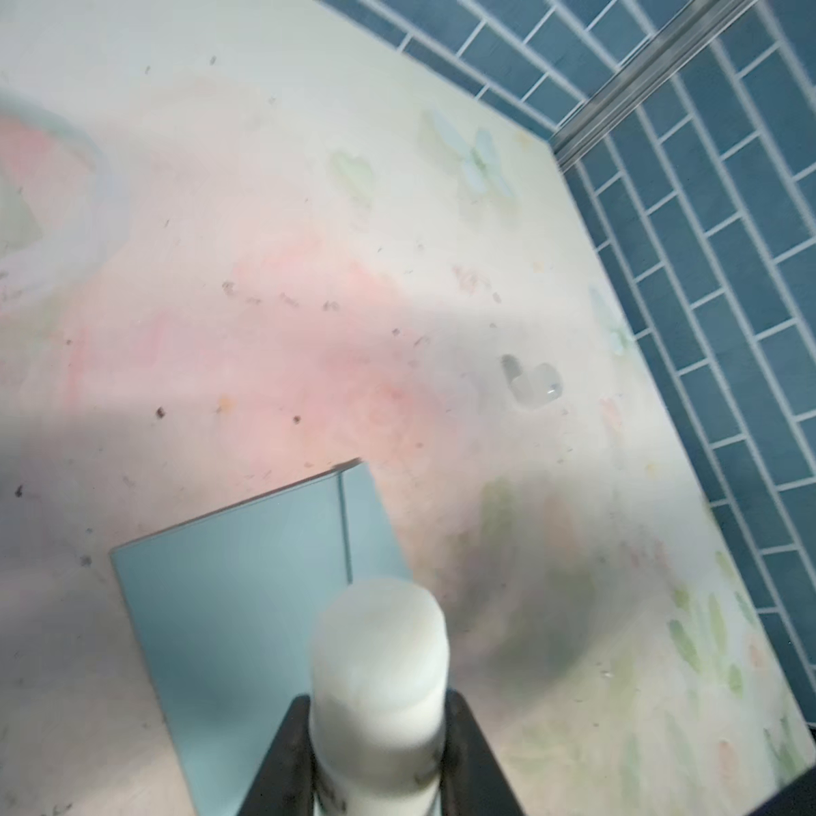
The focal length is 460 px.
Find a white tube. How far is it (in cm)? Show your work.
Location: (380, 653)
Edges: (312, 697), (444, 700)
Apparent size = sqrt((444 - 312)^2 + (700 - 697)^2) = 132 px
Physical size: about 2.1 cm
Depth = focal length * physical size / apparent size = 460 * 2.1 / 132 = 7.3 cm
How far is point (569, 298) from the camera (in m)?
0.462
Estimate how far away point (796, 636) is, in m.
0.525
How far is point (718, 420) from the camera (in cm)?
55.2
